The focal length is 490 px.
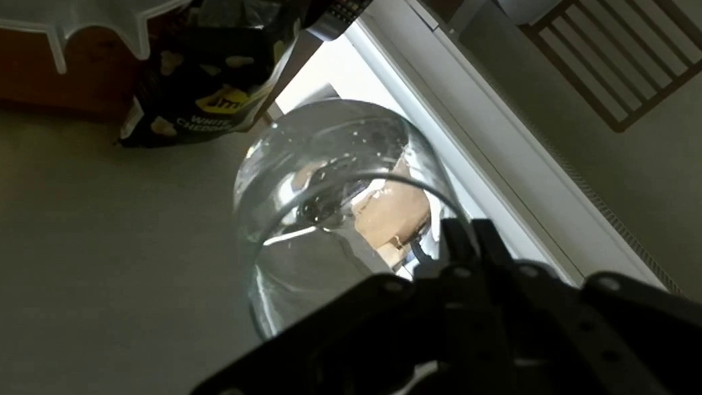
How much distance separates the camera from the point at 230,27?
0.34 meters

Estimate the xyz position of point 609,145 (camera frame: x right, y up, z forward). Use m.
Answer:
(0.859, 0.174, 1.582)

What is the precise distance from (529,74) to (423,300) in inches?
70.30

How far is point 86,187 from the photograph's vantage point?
0.40 metres

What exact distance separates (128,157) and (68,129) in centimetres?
4.9

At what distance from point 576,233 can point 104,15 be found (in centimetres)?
111.3

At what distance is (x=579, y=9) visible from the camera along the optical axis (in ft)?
5.08

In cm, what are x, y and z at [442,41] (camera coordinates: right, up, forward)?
(24.1, 41.3, 127.9)

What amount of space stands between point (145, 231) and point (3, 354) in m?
0.12

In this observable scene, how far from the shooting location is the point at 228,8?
0.34 meters

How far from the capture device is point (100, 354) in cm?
32.4

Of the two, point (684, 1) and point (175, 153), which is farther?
point (684, 1)

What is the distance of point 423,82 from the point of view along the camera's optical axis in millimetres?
1256

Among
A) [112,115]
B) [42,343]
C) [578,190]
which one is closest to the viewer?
[42,343]

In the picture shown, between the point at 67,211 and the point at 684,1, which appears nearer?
the point at 67,211

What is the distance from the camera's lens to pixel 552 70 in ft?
5.48

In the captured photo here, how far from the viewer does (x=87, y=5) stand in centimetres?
20.1

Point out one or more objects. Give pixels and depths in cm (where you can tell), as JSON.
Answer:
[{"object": "snack bag", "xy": [210, 78], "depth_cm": 36.0}, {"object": "glass", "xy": [338, 137]}]
